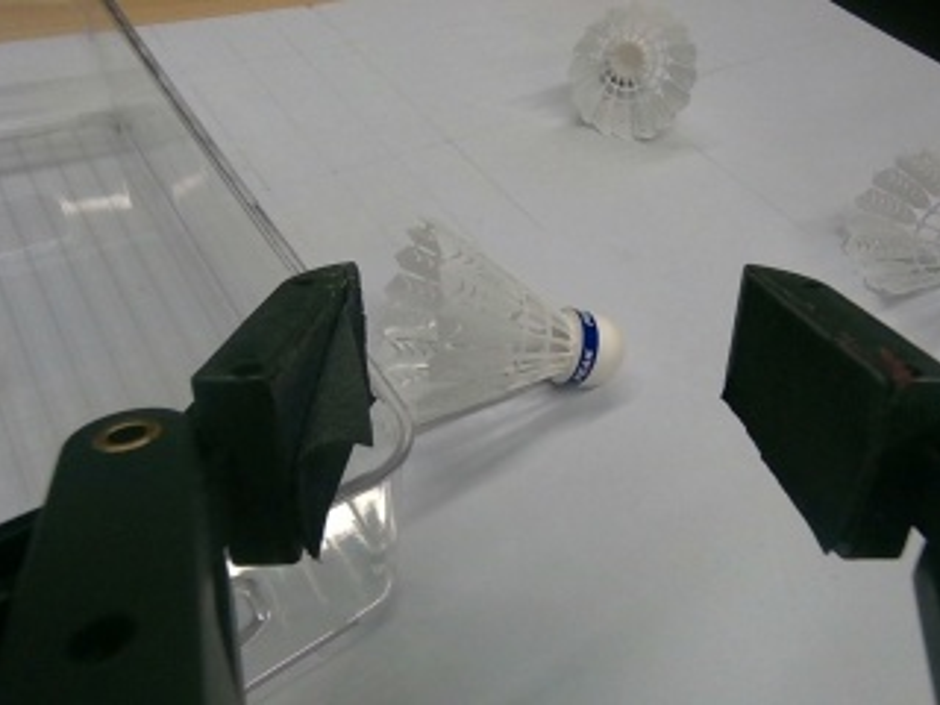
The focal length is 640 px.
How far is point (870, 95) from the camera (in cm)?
42.4
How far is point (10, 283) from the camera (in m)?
0.213
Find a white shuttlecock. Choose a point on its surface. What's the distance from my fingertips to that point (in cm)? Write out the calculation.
Where the fingertips would meet: pixel (546, 325), depth: about 10.8 cm
White shuttlecock: pixel (633, 69), depth: about 33.1 cm
Forward = object depth - fingertip depth = 33.1 - 10.8 = 22.3 cm
Right of the fingertips: about 5.5 cm
Down from the fingertips: about -14.4 cm
Straight-line distance = sqrt(forward^2 + right^2 + down^2) = sqrt(22.3^2 + 5.5^2 + (-14.4)^2) = 27.1 cm
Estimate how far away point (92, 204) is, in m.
0.243
